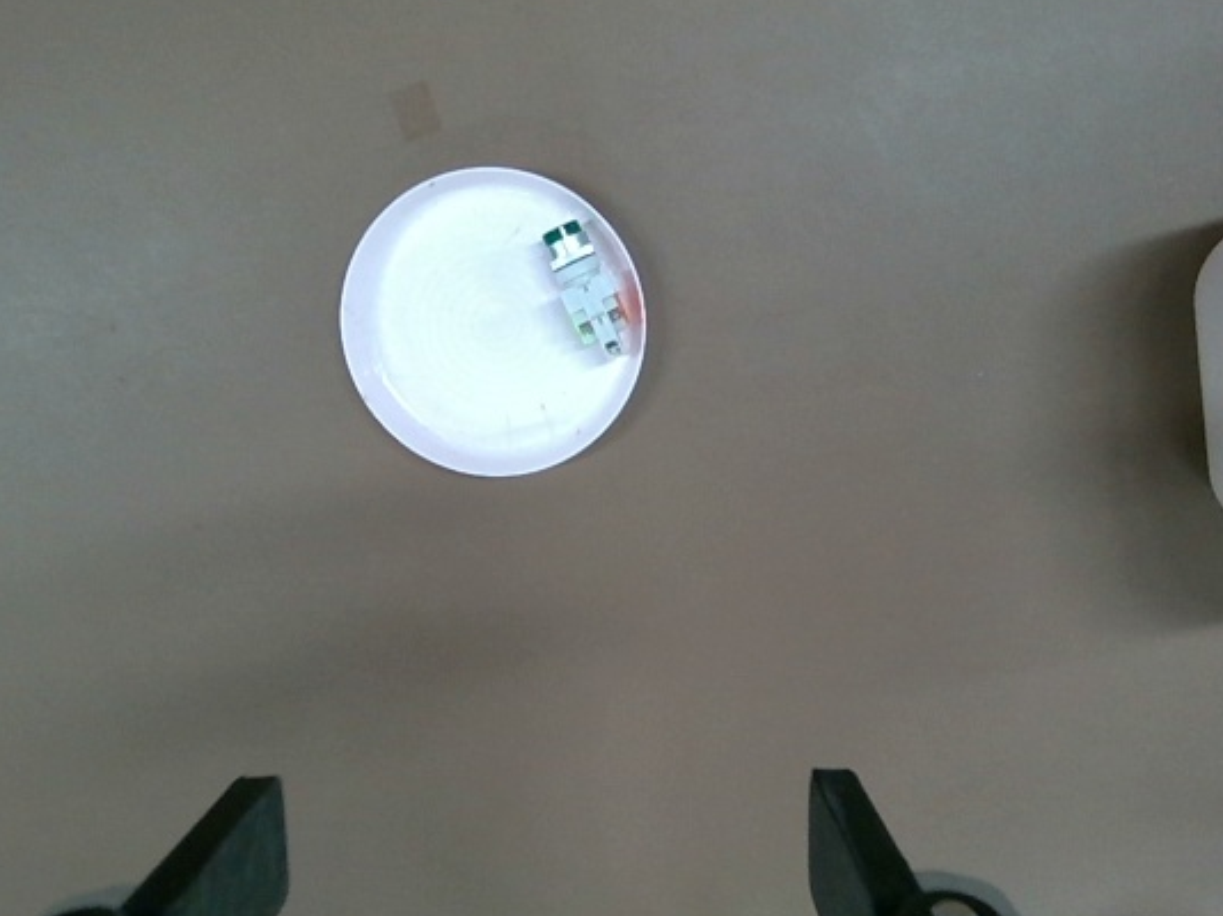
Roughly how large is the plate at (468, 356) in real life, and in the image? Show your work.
Actual size ~ 18.7 cm
Edges: (492, 168), (492, 475)
Apparent size = 475 - 168 = 307 px
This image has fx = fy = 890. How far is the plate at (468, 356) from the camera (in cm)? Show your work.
Distance = focal length * actual size / apparent size = 890 * 18.7 / 307 = 54.2 cm
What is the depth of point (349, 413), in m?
0.567
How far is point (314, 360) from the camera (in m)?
0.560
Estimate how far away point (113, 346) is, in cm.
56.2
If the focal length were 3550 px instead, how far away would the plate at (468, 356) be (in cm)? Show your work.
Distance = focal length * actual size / apparent size = 3550 * 18.7 / 307 = 216.2 cm
